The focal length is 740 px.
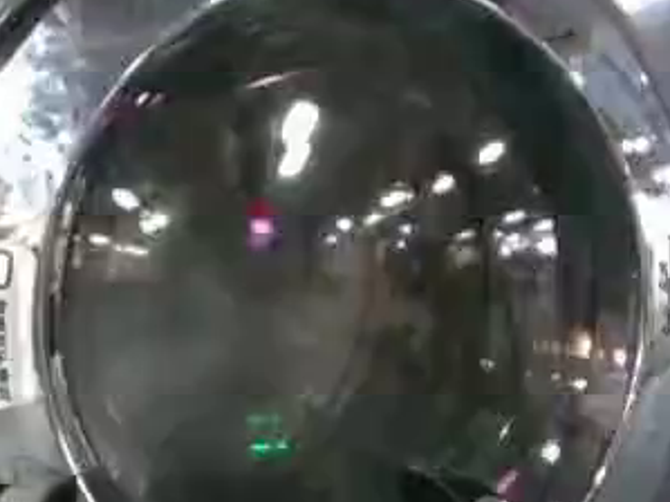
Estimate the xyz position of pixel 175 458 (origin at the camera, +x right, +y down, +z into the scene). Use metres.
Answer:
(-0.112, 0.146, 0.500)

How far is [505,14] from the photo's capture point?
0.533 metres

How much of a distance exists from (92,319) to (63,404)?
63 millimetres

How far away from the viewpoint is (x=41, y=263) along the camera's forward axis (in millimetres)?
430

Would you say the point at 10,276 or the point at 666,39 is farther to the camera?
the point at 666,39

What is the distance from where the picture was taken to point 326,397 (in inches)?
21.38

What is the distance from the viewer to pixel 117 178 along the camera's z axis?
0.483 m

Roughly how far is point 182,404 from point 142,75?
22.4cm

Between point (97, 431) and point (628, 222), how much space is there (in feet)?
1.288

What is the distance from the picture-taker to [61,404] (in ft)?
1.433

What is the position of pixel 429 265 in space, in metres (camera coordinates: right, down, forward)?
(0.067, 0.012, 0.569)

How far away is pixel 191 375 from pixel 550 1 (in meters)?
0.356

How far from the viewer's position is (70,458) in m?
0.432

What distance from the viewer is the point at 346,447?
0.542 m

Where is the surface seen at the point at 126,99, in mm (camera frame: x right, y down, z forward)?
(-133, -96, 462)

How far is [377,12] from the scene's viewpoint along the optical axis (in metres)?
0.518

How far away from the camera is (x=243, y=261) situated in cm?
52.3

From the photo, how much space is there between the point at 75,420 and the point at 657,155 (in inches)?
17.41

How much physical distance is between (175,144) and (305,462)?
0.245m
